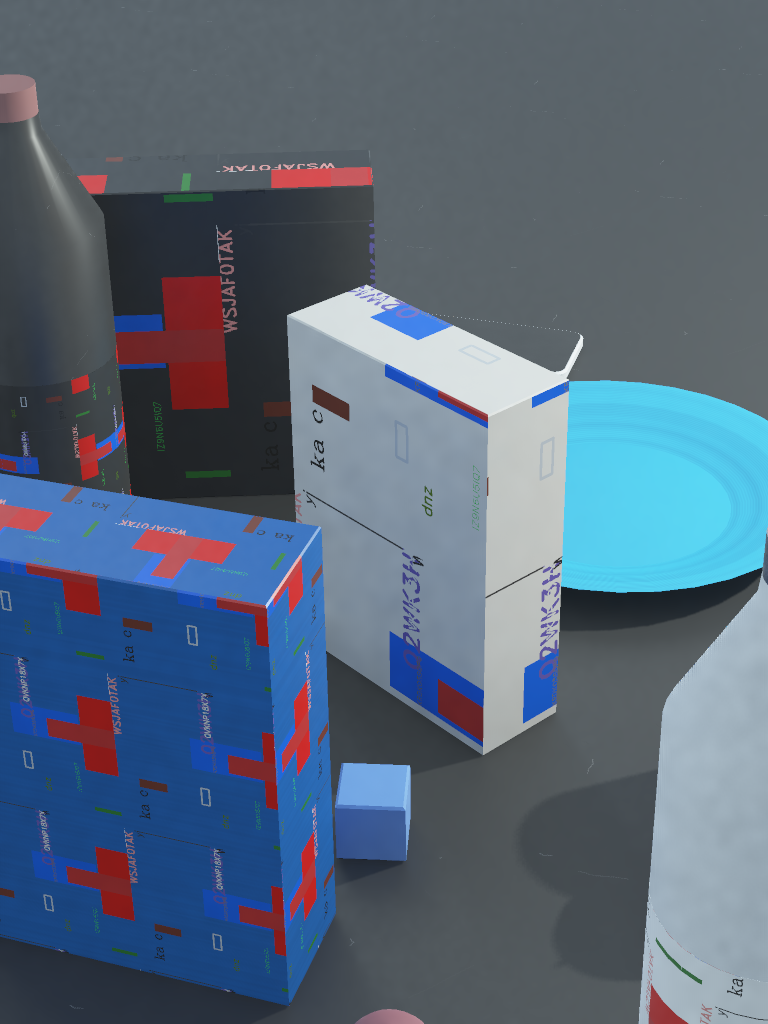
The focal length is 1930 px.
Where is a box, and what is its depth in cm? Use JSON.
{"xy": [222, 302], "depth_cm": 118.1}
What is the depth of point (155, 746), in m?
0.815
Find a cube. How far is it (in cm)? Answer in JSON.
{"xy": [373, 811], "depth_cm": 93.7}
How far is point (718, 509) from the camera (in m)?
1.223
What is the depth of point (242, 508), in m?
1.241
